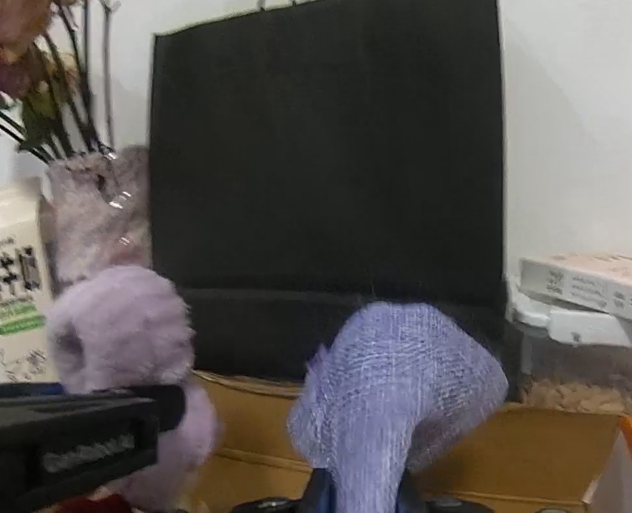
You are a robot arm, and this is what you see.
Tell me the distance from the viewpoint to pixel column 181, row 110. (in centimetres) 33.2 centimetres.
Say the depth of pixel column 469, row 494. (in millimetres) 271 millimetres.
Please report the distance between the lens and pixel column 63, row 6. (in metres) 0.284 metres.
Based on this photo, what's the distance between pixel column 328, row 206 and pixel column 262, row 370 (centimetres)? 12.4 centimetres.
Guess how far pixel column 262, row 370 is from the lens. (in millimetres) 332 millimetres.
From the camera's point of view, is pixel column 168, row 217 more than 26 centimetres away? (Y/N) Y.
